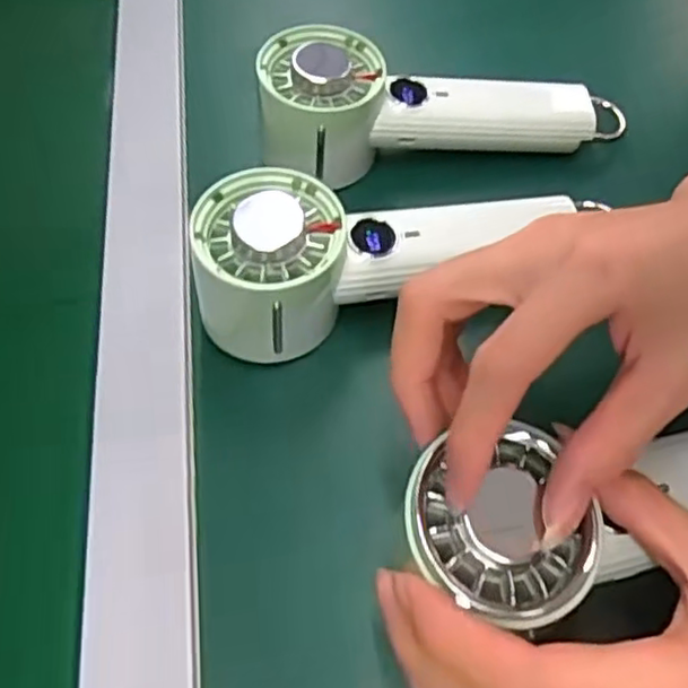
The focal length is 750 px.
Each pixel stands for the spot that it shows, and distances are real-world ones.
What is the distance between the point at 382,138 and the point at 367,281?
0.091 metres

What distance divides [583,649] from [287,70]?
270mm

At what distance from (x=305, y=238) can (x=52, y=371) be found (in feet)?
1.904

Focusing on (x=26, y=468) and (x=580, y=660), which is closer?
(x=580, y=660)

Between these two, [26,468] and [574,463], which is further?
[26,468]

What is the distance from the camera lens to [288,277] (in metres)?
0.304

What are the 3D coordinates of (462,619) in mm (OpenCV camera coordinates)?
(34, 73, 222)

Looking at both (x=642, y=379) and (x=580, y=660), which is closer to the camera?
(x=580, y=660)

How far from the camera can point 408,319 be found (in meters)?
0.244

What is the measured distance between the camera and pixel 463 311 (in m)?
0.242

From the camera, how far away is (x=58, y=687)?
78.2 cm

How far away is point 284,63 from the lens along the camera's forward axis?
0.358 m

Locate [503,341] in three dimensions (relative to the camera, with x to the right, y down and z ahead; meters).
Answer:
(0.049, -0.002, 0.227)

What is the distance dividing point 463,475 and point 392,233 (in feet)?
0.428

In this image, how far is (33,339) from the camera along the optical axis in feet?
2.624

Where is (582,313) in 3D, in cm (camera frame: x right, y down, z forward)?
(7.2, -1.0, 22.1)

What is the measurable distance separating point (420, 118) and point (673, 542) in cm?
22.2

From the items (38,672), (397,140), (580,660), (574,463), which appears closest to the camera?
(580,660)

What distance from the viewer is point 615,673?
0.207m

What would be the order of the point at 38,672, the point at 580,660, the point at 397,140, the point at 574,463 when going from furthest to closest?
the point at 38,672, the point at 397,140, the point at 574,463, the point at 580,660

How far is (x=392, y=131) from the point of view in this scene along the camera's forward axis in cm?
36.4

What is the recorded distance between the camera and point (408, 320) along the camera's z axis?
24.4 cm

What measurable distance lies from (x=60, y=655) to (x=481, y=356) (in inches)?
27.16
